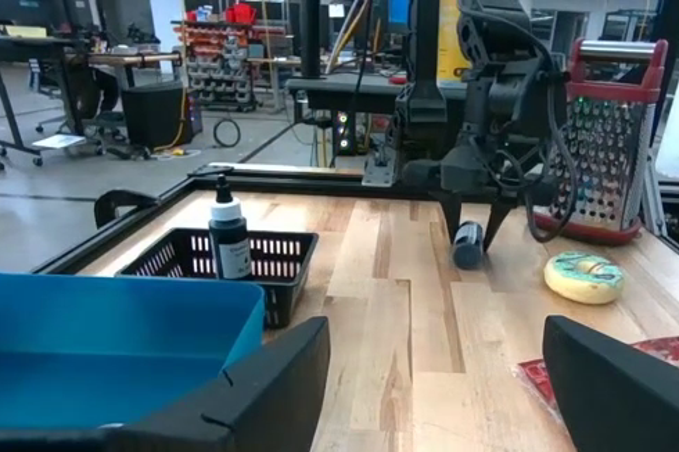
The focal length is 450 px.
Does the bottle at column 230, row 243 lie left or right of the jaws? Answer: Left, no doubt.
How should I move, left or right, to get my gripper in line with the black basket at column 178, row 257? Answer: Confirmed: left.
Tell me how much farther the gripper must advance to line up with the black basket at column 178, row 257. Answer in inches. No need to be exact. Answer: About 13 in, forward only.
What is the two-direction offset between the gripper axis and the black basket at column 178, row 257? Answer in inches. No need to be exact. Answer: Move the gripper 9 in to the left and 4 in down.
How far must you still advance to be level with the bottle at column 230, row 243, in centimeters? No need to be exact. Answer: 30 cm ahead.
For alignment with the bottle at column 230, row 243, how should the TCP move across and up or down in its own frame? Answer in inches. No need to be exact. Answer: The in-plane displacement from the gripper axis to the bottle at column 230, row 243 amounts to 7 in to the left and 3 in down.
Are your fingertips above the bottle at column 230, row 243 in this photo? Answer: No.
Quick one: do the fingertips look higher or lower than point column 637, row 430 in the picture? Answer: The fingertips are higher in the picture.
